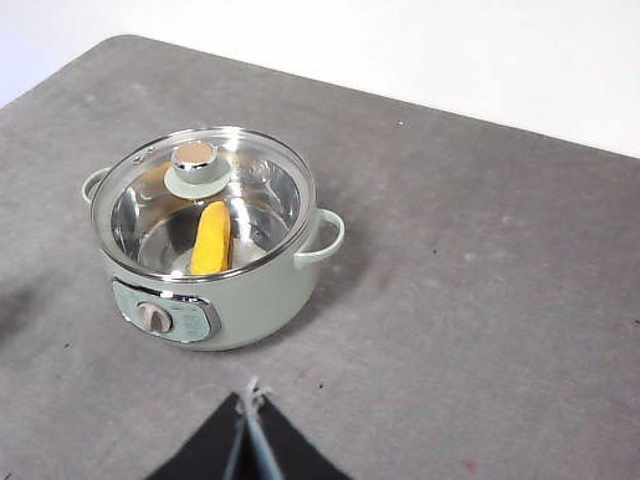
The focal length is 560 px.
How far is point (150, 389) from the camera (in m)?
0.603
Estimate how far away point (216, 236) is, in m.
0.631
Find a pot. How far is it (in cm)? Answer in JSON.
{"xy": [147, 199], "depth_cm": 64.8}
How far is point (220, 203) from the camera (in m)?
0.663
